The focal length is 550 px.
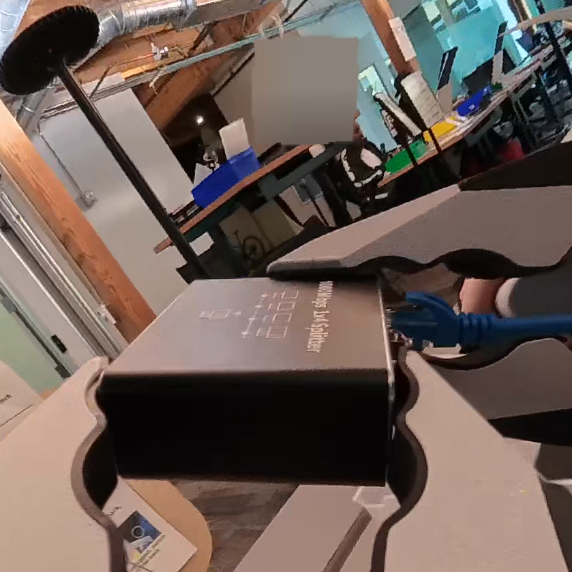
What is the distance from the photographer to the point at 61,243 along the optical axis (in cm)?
311.3

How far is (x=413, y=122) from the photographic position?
3608mm

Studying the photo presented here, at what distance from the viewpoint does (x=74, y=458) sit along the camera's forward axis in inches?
3.53

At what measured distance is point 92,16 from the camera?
6.779 ft

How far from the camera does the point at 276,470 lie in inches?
4.46

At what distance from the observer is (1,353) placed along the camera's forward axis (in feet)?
14.675
